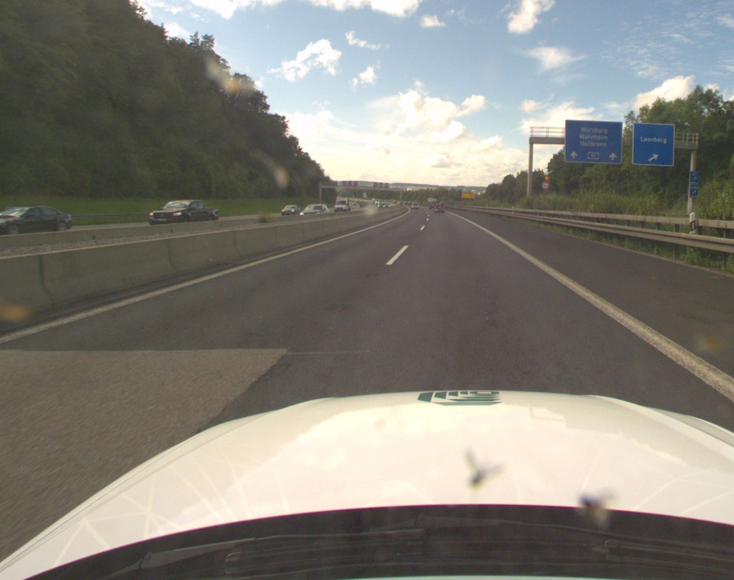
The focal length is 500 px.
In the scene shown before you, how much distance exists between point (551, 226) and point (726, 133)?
33.7m

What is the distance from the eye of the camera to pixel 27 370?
5.56 meters

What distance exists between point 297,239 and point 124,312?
13.2 m

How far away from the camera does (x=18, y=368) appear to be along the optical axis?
5.65m

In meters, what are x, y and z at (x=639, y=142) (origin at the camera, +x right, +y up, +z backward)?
(25.90, 13.47, -42.01)

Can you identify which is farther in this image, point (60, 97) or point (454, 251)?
point (60, 97)

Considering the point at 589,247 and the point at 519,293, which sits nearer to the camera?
the point at 519,293

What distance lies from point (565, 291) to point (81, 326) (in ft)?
23.6

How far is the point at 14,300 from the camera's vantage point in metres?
8.23

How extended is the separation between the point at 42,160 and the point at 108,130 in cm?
1288

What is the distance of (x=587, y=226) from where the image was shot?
21411mm

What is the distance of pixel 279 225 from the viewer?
22301 mm

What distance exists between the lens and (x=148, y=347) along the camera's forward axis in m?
6.18

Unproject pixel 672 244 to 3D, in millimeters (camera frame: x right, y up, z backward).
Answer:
(9547, 1293, -14129)

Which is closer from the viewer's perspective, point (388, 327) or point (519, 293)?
point (388, 327)

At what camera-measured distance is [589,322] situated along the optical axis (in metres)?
6.10

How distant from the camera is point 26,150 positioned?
57525 mm

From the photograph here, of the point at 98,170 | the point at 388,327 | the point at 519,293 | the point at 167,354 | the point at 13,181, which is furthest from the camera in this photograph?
the point at 98,170

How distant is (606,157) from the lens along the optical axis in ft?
140

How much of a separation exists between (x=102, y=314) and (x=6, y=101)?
2833 inches

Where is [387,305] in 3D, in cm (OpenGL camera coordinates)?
(38, -22, -781)

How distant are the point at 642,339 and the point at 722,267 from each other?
7.65 m

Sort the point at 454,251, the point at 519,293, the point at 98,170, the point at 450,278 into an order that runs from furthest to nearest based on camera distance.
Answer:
1. the point at 98,170
2. the point at 454,251
3. the point at 450,278
4. the point at 519,293
